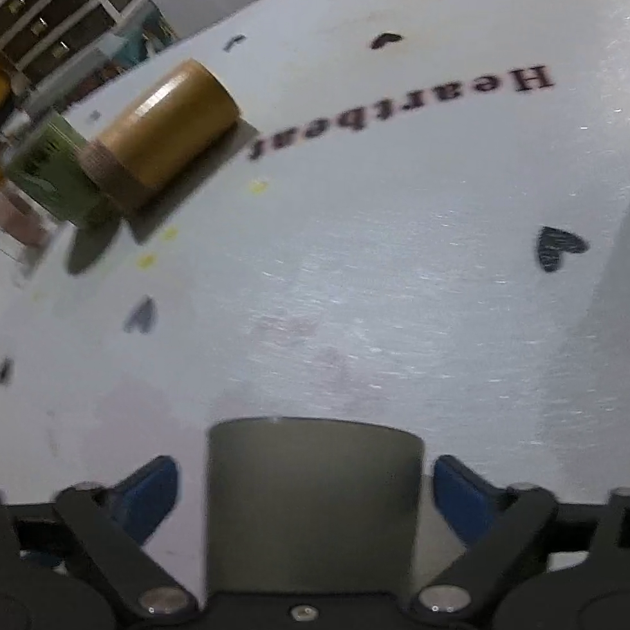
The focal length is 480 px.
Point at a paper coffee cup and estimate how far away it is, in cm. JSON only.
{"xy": [314, 505], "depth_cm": 11.1}
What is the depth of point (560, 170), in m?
0.206
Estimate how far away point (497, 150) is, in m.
0.230
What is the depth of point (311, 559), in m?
0.109
